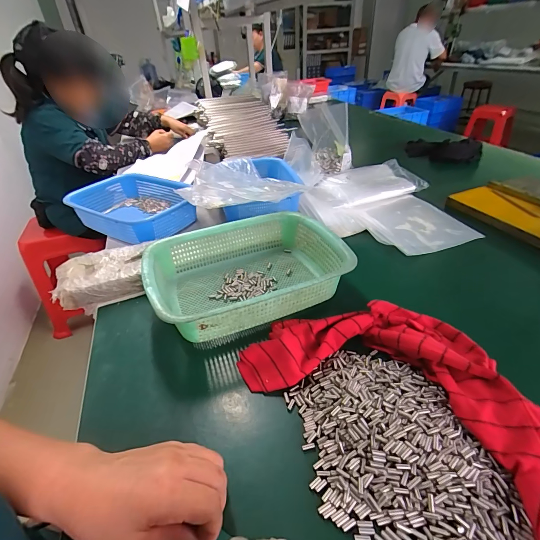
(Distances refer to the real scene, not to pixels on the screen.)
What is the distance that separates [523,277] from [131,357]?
680 mm

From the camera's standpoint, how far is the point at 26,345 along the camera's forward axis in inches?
59.07

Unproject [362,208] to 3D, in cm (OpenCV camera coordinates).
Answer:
(22.4, -14.8, 76.5)

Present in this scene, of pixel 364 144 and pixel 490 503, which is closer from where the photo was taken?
pixel 490 503

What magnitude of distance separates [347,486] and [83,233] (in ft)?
4.294

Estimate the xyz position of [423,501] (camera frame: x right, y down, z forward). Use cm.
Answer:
(13.3, 20.1, 27.4)

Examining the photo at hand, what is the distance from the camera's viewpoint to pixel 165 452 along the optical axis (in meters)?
0.268

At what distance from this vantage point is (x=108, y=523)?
229 millimetres

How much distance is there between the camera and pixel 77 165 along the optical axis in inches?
42.30

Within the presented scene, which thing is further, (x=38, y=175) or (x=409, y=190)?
(x=38, y=175)

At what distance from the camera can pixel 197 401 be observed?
0.386 metres

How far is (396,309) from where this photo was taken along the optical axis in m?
0.427

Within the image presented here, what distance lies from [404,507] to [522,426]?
0.137 meters

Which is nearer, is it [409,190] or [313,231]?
[313,231]

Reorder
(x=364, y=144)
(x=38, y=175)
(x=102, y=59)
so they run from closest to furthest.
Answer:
(x=102, y=59) < (x=38, y=175) < (x=364, y=144)

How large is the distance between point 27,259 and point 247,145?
102.9 centimetres

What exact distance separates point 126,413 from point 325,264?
358 millimetres

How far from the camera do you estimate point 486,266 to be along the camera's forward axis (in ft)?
1.958

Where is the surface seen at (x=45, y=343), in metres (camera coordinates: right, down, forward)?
(-1.080, 0.352, 1.518)

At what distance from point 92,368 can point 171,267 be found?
19.6 centimetres

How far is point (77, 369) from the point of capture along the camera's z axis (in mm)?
1504

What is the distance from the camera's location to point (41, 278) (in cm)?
137.7

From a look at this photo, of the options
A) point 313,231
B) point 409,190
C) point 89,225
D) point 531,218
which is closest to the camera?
point 313,231
